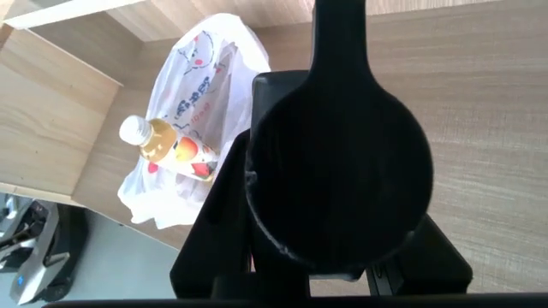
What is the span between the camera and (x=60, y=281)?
1620 millimetres

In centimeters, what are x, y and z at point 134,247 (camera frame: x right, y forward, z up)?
(-79.0, 157.1, -54.8)

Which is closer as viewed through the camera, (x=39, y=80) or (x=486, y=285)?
(x=486, y=285)

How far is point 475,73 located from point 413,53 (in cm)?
9.0

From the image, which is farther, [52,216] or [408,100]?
[52,216]

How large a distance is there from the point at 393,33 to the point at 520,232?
0.327 metres

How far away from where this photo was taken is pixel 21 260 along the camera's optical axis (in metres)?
1.656

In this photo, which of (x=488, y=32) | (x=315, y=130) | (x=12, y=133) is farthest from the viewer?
(x=12, y=133)

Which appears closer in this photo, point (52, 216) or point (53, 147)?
point (53, 147)

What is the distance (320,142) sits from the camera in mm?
61

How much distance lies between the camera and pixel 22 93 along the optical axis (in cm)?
59.5

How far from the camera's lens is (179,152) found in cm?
42.8

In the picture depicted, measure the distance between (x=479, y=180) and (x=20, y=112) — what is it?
0.843 metres

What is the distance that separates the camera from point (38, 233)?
1642 millimetres

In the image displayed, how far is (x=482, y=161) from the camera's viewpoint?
33.4 cm

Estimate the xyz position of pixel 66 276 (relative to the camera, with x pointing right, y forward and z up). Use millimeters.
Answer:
(-1234, 1642, -750)

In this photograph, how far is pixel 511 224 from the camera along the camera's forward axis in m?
0.301

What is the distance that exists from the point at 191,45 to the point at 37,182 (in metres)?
0.506

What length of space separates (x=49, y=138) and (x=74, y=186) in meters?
0.132

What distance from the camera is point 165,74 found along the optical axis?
471 millimetres

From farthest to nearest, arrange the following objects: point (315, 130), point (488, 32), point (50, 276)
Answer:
point (50, 276) > point (488, 32) > point (315, 130)

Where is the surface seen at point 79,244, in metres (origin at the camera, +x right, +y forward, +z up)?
(-1.178, 1.675, -0.566)

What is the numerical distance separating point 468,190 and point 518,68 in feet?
0.576
